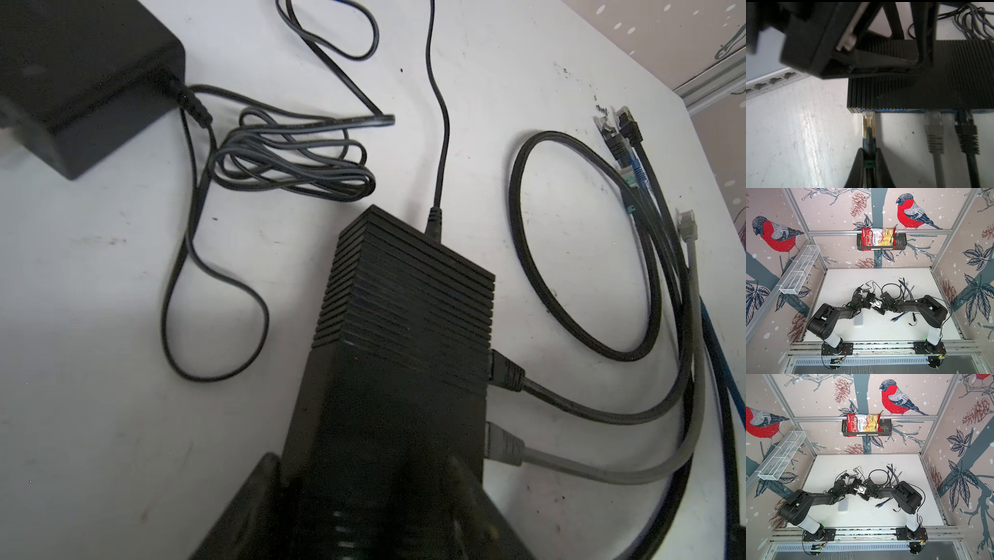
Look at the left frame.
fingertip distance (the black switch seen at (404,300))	5.1 centimetres
